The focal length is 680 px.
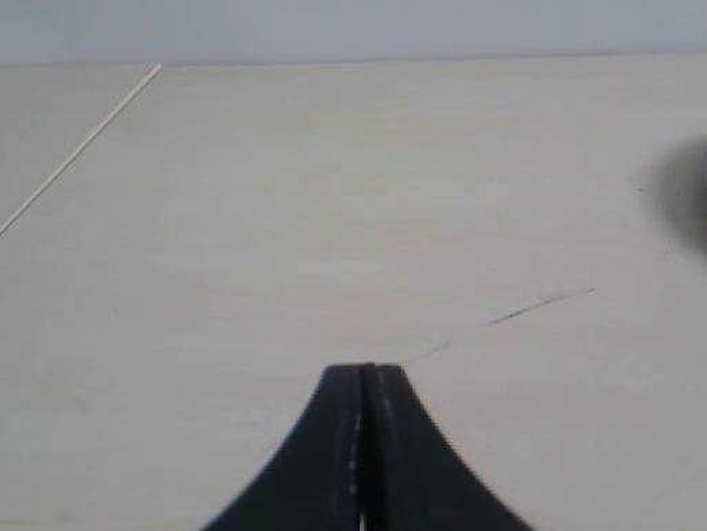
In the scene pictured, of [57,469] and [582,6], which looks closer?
[57,469]

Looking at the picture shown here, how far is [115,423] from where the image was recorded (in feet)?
1.16

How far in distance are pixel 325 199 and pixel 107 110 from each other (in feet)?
0.94

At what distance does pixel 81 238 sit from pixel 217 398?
0.20 metres

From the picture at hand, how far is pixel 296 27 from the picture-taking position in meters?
0.67

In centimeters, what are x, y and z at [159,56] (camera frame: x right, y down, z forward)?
(-20.6, -22.1, 71.9)

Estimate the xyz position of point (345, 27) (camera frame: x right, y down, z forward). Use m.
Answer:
(-0.008, -0.233, 0.660)

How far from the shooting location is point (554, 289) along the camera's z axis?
39.3 cm

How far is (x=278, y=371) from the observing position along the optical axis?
1.204 feet

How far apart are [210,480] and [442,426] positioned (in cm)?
11.0

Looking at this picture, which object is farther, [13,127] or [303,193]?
[13,127]

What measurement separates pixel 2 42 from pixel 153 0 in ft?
0.64

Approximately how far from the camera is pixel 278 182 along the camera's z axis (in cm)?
51.8

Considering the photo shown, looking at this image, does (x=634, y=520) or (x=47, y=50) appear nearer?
(x=634, y=520)

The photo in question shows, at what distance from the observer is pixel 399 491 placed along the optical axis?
79 millimetres

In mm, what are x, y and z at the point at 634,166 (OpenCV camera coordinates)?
(199, -71, 483)

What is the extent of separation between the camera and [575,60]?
2.077 feet

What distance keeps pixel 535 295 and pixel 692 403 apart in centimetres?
9.9

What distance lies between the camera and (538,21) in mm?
625

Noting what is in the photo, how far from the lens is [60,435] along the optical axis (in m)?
0.35

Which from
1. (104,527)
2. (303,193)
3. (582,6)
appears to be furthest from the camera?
(582,6)

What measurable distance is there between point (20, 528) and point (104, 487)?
37 millimetres

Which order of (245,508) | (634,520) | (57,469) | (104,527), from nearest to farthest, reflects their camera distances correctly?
(245,508)
(634,520)
(104,527)
(57,469)
